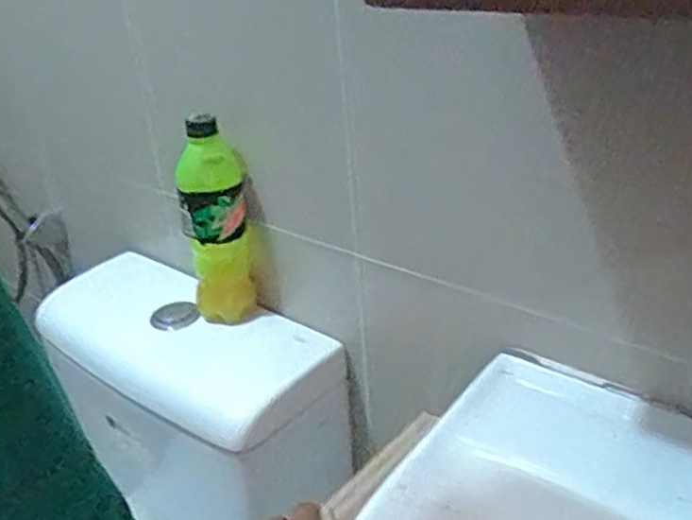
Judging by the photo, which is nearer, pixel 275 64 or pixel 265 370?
pixel 275 64

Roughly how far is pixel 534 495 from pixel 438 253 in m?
0.215

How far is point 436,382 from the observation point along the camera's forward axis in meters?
0.685

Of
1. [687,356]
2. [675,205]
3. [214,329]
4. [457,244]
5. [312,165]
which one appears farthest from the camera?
[214,329]

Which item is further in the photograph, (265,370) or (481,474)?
(265,370)

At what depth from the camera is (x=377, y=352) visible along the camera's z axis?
2.364 feet

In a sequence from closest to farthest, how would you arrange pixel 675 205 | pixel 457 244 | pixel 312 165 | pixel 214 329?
pixel 675 205 < pixel 457 244 < pixel 312 165 < pixel 214 329

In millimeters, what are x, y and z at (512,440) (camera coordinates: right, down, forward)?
(121, 131, 517)

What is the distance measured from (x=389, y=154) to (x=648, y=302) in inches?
9.18

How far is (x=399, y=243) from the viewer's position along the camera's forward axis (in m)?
0.634

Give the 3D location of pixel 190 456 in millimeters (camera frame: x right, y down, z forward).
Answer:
(-153, 192, 700)

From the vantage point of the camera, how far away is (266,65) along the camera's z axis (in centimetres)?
65.8

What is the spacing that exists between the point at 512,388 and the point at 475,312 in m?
0.082

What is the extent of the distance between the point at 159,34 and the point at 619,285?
532mm

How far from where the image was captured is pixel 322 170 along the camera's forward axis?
0.665 metres

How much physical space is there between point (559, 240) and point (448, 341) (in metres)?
0.177

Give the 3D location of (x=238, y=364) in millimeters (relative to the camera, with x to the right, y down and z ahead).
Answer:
(-113, 109, 746)

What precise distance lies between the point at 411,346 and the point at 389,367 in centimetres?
4.2

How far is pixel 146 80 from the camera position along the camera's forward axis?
0.809m

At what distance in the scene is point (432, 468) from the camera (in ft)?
1.645

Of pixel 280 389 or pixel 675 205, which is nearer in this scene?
pixel 675 205

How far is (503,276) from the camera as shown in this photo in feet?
1.866

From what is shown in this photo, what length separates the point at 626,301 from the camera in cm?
49.5
